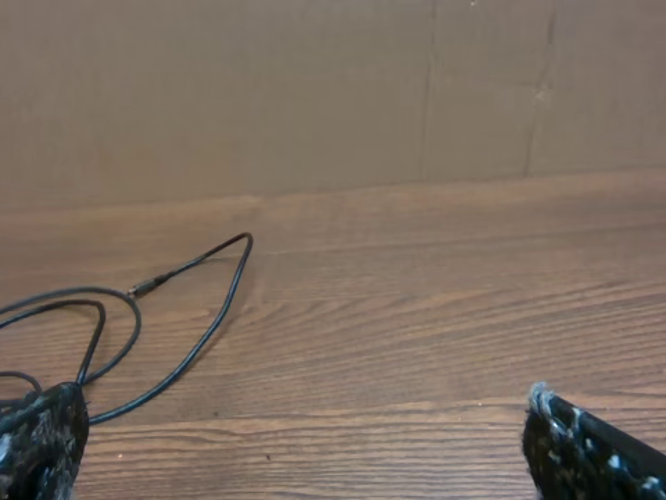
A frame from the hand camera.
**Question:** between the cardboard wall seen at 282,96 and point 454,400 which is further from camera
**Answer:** the cardboard wall seen at 282,96

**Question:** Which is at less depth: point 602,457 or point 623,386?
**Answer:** point 602,457

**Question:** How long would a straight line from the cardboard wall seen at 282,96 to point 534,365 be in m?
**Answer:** approx. 0.414 meters

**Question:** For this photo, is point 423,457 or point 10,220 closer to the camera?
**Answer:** point 423,457

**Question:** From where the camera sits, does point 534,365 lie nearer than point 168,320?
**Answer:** yes

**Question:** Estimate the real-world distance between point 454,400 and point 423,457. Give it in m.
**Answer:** approx. 0.050 meters

